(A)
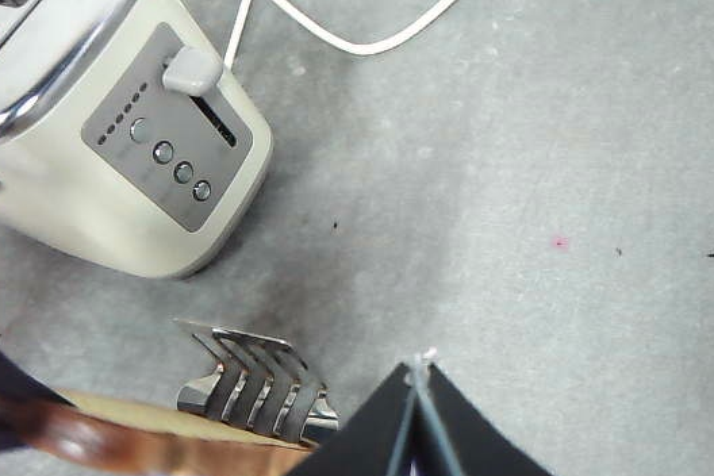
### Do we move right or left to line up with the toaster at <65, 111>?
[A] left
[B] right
A

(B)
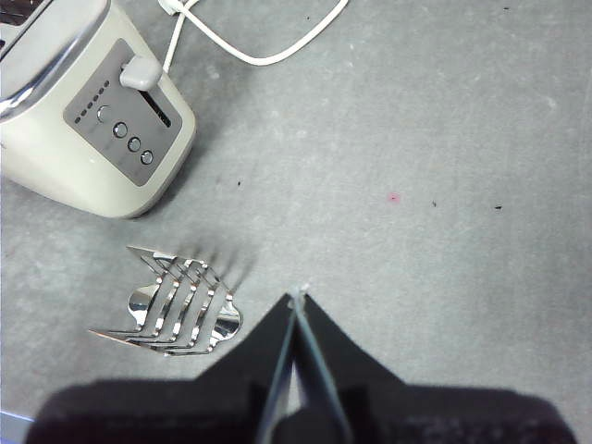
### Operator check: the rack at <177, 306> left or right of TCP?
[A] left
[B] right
A

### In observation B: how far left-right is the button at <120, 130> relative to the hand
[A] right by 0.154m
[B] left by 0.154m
B

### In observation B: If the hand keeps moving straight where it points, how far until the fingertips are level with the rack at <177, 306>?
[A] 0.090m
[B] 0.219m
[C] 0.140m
B

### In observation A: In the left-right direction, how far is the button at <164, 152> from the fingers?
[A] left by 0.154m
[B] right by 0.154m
A

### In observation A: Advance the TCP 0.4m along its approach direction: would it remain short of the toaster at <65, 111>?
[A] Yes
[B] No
B

